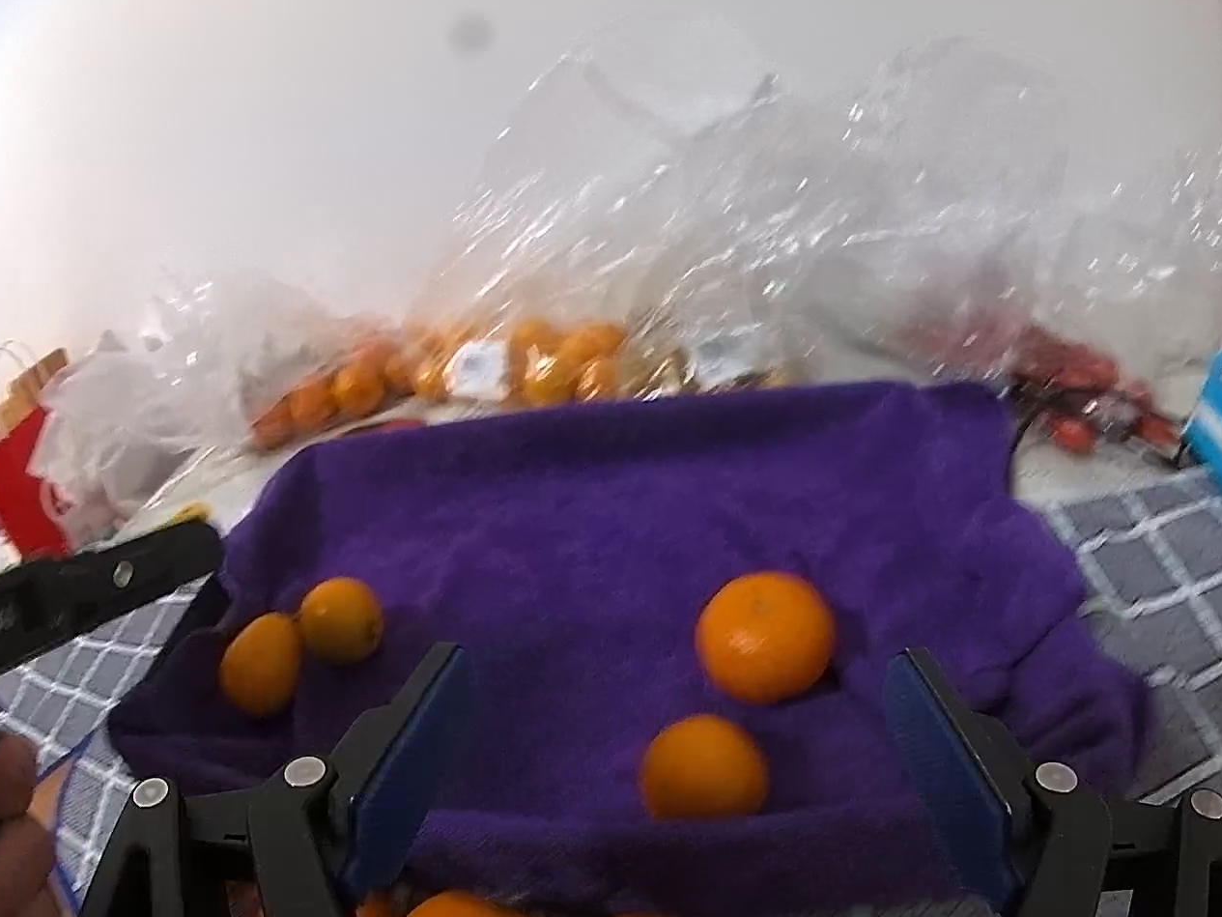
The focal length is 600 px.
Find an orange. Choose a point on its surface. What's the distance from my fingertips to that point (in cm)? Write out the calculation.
Where the fingertips would meet: at (686, 657), depth ≈ 12.9 cm
Orange: at (768, 630), depth ≈ 16.6 cm
Forward = object depth - fingertip depth = 16.6 - 12.9 = 3.7 cm
Right of the fingertips ≈ 2.4 cm
Down from the fingertips ≈ 0.3 cm
Distance = √(forward² + right² + down²) = √(3.7² + 2.4² + 0.3²) = 4.4 cm
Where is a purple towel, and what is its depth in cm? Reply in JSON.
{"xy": [564, 543], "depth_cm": 24.9}
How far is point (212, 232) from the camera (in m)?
0.411
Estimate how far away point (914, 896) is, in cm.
11.6
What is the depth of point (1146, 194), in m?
0.281
